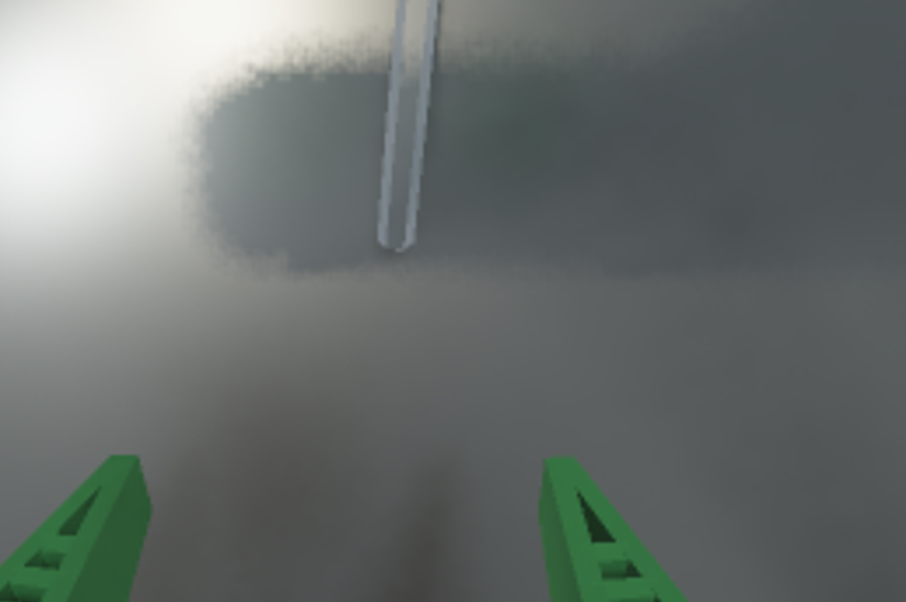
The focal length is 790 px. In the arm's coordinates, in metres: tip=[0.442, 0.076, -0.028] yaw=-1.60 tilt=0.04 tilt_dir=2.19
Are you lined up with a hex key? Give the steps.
Hex key: pixel (407, 47)
Going straight down, the gripper lands at: (367, 283)
Error right in the image ~ 0.009 m
Error up in the image ~ 0.049 m
Image right, in the arm's axes = (cos(yaw), sin(yaw)) = (cos(-1.60), sin(-1.60)) = (-0.029, -1.000)
Image up, in the arm's axes = (-sin(yaw), cos(yaw)) = (1.000, -0.029)
Move = error right * image right + error up * image up = 0.009 * (-0.029, -1.000) + 0.049 * (1.000, -0.029) = (0.049, -0.010) m
Goal = tip + move = (0.442, 0.076) + (0.049, -0.010) = (0.491, 0.066) m
Distance to move = sqrt(0.049**2 + (-0.010)**2) = 0.050 m
Lined up (within 0.02 m)? 0.050 >= 0.02, so no
